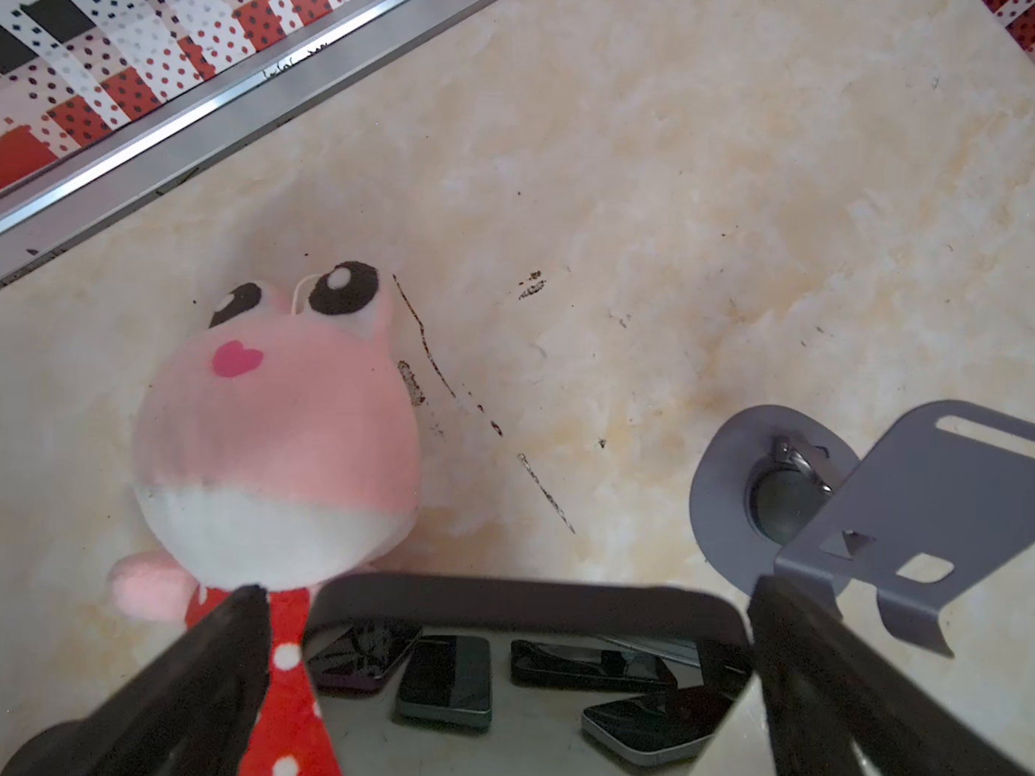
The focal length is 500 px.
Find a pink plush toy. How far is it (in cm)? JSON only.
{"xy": [277, 458], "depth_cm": 15.0}
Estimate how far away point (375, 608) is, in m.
0.07
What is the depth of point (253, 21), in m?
0.28
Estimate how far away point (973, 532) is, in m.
0.15
